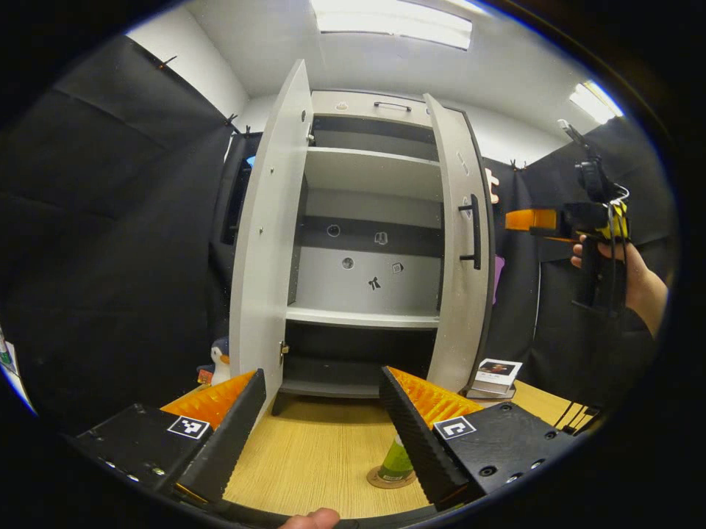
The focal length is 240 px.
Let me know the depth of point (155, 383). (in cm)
about 60.8 cm
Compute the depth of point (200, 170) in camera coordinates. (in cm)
about 88.0 cm
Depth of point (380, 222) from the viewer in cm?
about 75.6 cm
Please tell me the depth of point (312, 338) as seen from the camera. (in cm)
about 71.0 cm
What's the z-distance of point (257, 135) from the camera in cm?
about 111.4 cm
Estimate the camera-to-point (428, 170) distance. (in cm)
about 56.3 cm
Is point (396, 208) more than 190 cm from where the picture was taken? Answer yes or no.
no
